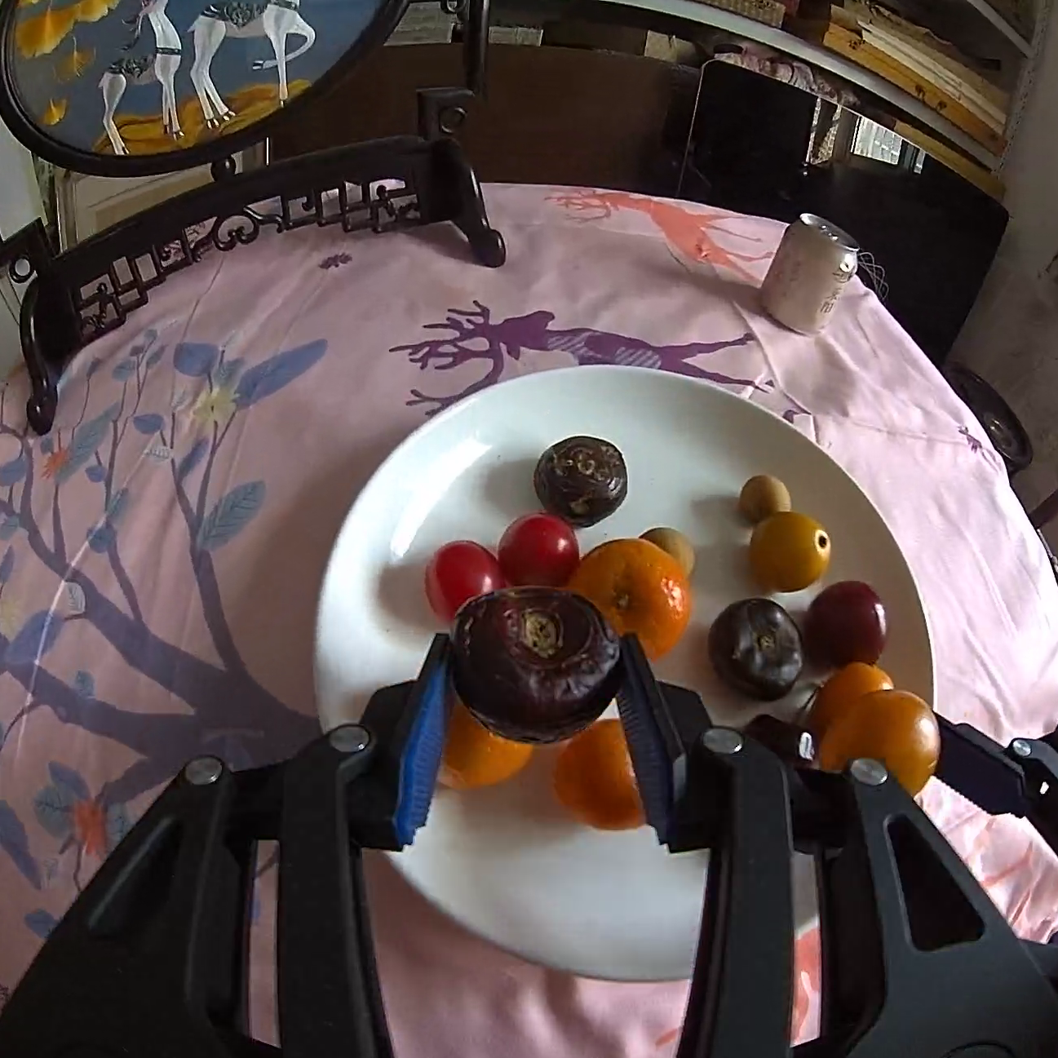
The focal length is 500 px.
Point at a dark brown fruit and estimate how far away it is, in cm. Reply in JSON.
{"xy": [535, 657], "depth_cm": 10.8}
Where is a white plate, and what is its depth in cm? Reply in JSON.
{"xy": [581, 900], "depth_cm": 12.9}
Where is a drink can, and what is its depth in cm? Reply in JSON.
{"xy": [816, 259], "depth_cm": 29.5}
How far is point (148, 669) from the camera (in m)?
0.161
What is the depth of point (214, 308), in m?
0.291
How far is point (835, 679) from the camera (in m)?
0.158
